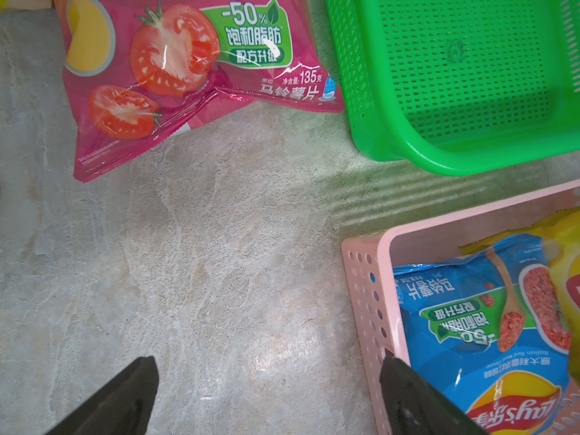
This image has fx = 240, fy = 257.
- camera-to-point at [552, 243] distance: 9.7 inches
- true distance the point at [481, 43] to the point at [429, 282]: 11.7 inches
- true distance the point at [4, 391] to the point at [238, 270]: 8.1 inches
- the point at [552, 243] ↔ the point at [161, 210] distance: 14.4 inches
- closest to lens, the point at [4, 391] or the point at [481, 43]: The point at [4, 391]
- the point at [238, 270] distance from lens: 9.0 inches
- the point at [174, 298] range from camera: 8.3 inches
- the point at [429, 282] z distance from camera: 8.5 inches
